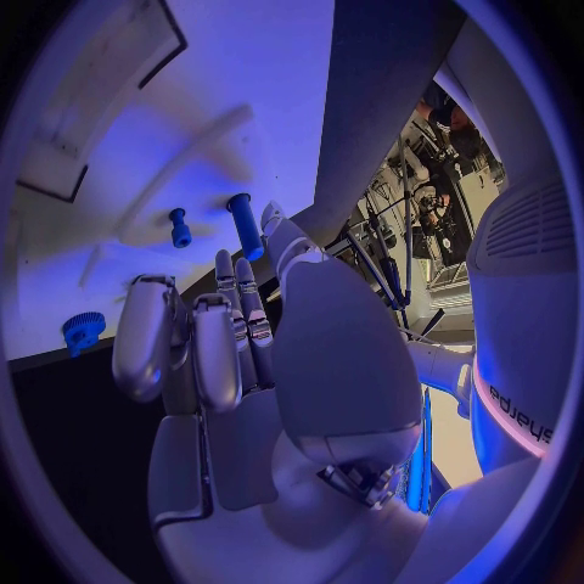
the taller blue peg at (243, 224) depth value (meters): 0.12
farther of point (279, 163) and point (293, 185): point (293, 185)
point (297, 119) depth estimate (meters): 0.09
